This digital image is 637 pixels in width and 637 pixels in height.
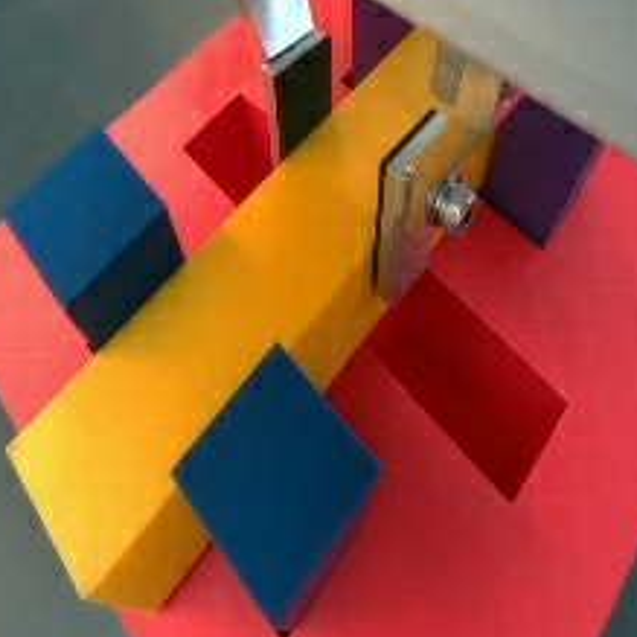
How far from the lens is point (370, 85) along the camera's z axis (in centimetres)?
15.2

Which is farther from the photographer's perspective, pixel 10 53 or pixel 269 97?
pixel 10 53

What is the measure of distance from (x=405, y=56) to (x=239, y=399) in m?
0.112

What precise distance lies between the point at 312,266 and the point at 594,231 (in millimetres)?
119

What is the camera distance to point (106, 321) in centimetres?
11.8

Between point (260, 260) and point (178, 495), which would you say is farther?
point (260, 260)

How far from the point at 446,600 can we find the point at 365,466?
61 mm

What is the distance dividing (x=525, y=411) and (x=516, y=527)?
0.043m

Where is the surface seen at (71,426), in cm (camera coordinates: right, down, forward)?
(-6.0, 2.0, 11.0)

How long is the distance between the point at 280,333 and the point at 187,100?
5.06 inches

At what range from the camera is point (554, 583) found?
0.424 feet

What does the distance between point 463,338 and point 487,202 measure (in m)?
0.042

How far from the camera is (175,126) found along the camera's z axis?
201 mm

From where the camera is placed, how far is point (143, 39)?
30.4 centimetres

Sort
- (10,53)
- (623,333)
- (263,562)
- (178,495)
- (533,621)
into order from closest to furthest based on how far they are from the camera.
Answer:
(263,562), (178,495), (533,621), (623,333), (10,53)

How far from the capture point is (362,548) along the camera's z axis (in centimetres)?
13.5

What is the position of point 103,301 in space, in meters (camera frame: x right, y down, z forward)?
(-0.054, -0.003, 0.114)

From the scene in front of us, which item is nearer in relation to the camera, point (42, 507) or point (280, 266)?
point (42, 507)

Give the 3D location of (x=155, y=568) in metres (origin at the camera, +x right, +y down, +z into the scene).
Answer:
(-0.041, 0.047, 0.113)

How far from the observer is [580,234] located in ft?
0.565

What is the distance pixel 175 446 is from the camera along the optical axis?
10.7 cm

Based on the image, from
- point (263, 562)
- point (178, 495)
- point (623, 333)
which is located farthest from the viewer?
point (623, 333)

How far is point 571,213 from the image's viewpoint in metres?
0.176
